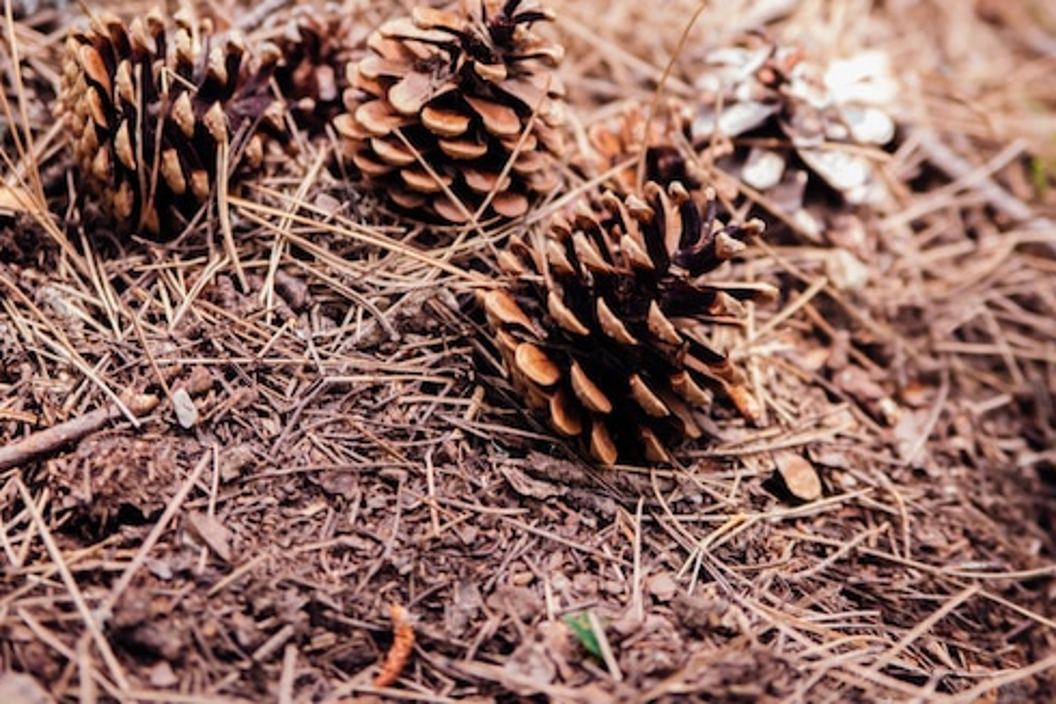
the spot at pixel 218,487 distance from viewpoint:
26 cm
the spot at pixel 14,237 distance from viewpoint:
29 cm
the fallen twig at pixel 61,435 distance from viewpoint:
26 cm
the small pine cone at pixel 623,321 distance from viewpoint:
27 cm
